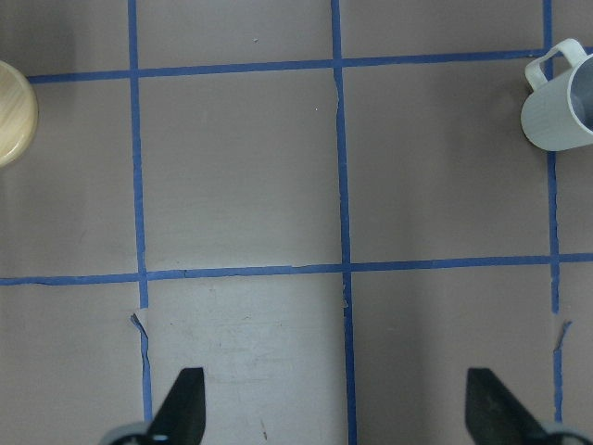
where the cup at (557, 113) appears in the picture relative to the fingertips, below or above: above
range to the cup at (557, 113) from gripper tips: 391 mm
